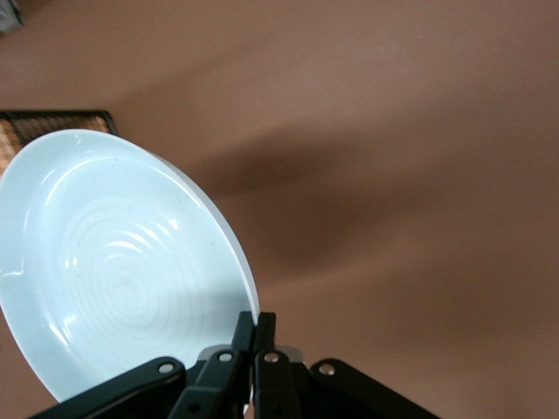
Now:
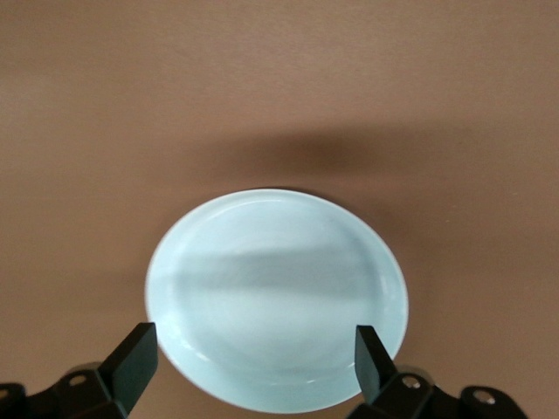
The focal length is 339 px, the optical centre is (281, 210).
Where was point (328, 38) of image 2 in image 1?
[469, 122]
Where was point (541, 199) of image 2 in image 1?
out of view
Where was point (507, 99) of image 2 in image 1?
out of view
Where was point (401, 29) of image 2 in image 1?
[509, 108]
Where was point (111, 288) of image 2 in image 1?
[356, 278]
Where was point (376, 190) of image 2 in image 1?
[511, 192]
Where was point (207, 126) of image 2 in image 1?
[407, 178]
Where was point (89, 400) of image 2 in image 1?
on the gripper
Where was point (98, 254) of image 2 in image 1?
[347, 260]
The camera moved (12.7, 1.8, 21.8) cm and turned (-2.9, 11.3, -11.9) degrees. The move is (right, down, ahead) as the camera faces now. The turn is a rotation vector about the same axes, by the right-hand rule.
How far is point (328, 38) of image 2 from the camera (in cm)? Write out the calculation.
Match in image 1: (469, 122)
Lens distortion: small
Without the rotation = (469, 122) rotated by (2.9, -11.3, 11.9) degrees = (405, 143)
Shift in y = 143 - 38 = 105 px
Pixels from centre = 143 - 210 = -67 px
Depth = (focal length · move down - pixels from centre · move ahead) / shift = (339 · 1.8 - (-67) · 21.8) / 105 = (610.2 - (-1460.6)) / 105 = 2070.8 / 105 = 19.7 cm
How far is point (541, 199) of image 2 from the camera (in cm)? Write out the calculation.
Match in image 1: out of view, so can't triangulate
Estimated depth ≈ 21.4 cm
